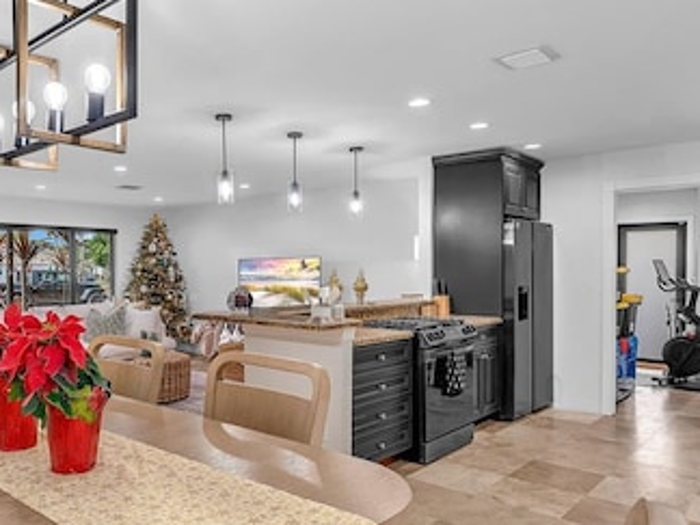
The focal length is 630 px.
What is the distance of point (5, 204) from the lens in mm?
7655

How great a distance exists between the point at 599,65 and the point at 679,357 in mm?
4879

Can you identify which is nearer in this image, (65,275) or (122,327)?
(122,327)

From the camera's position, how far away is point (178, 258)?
959cm

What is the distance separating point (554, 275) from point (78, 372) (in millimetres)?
5517

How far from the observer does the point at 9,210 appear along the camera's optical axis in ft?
25.3

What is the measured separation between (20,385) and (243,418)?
69cm

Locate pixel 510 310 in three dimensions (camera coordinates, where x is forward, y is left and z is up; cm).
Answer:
(556, -127, -39)

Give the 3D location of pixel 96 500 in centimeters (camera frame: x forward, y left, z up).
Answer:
(111, 47, -44)

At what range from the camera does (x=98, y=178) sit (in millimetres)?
6313

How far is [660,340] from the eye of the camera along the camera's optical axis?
8.83m

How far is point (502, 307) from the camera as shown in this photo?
556cm

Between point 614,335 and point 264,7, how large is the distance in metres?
4.70

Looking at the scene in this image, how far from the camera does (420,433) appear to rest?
434 centimetres

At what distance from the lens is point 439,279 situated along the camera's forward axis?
19.4 ft

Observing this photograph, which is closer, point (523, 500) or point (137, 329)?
point (523, 500)

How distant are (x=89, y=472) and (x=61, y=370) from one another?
0.79ft

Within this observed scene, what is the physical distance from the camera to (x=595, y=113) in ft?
14.3

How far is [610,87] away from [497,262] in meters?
2.07

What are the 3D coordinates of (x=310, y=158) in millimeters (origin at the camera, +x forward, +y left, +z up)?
(5659, 388, 931)

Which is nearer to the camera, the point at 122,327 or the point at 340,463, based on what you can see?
the point at 340,463

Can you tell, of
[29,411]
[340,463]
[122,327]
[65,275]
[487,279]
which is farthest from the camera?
[65,275]

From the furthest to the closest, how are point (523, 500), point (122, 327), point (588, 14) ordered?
1. point (122, 327)
2. point (523, 500)
3. point (588, 14)
